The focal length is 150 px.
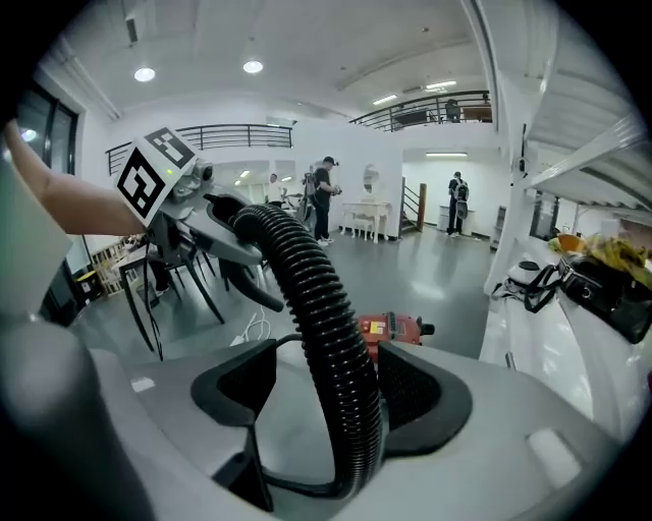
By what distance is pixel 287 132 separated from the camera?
4619mm

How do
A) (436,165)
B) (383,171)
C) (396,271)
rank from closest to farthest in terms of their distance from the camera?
(396,271) → (383,171) → (436,165)

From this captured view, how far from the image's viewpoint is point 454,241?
3.020 m

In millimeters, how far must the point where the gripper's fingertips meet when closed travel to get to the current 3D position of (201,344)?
1378

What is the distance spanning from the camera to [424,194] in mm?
3483

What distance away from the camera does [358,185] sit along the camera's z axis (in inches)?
128.41

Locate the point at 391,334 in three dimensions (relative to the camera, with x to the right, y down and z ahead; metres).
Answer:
(0.231, 0.247, 0.495)

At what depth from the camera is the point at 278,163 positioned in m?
4.791

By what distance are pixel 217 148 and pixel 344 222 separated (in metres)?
4.567

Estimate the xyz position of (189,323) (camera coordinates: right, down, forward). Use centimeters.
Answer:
(-127.2, 54.8, 111.0)

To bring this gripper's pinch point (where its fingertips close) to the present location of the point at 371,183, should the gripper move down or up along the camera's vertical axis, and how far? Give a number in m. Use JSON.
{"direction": "up", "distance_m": 1.797}

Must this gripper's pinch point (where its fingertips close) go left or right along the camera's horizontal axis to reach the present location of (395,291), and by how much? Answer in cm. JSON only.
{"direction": "right", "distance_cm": 72.2}

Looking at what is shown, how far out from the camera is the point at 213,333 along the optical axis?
3.402 ft

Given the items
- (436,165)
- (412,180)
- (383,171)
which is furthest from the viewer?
(412,180)

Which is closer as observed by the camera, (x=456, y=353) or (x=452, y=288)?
(x=456, y=353)

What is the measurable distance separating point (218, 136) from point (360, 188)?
464.5 centimetres

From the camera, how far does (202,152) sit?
3231 mm

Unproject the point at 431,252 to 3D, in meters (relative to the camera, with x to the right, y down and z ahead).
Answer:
(1.864, -0.208, 2.423)

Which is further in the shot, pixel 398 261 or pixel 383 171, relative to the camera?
pixel 383 171

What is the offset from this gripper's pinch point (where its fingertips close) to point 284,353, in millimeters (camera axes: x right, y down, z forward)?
(-268, 538, 814)

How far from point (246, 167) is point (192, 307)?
4891 millimetres

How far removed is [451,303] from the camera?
1.219 metres

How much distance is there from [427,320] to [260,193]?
18.831ft

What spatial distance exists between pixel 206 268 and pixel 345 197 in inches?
131.21

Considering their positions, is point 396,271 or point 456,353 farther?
point 396,271

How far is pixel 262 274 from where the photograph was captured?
1.961 meters

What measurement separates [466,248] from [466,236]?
1.469 meters
